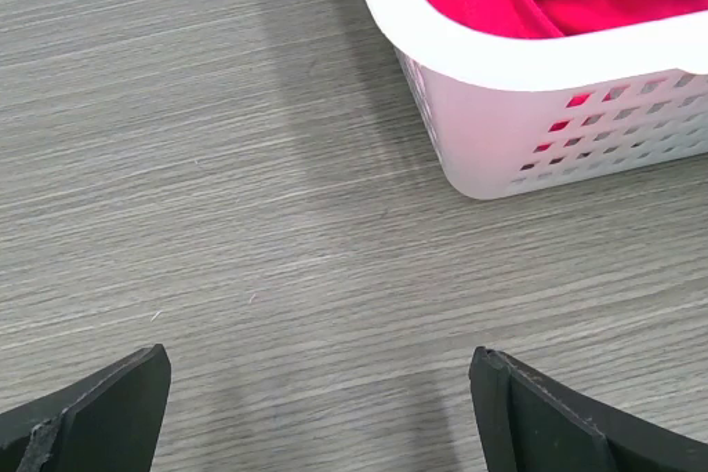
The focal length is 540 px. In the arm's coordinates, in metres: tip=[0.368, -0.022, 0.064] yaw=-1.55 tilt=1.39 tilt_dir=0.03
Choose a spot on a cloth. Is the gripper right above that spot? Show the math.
Cloth: at (512, 4)
Going straight down, the gripper lands at: (332, 420)
Offset right in the picture ≈ 0.065 m
Offset up in the picture ≈ 0.113 m
Picture right, in the arm's axes = (cos(yaw), sin(yaw)) = (cos(-1.55), sin(-1.55)) = (0.021, -1.000)
Picture up, in the arm's axes = (-sin(yaw), cos(yaw)) = (1.000, 0.021)
Move = offset right × picture right + offset up × picture up = 0.065 × (0.021, -1.000) + 0.113 × (1.000, 0.021) = (0.114, -0.063) m
Target = tip + move = (0.368, -0.022) + (0.114, -0.063) = (0.482, -0.085) m
Length of the move = √(0.114² + (-0.063)²) = 0.130 m
Lined up (within 0.02 m)? 0.130 ≥ 0.02, so no
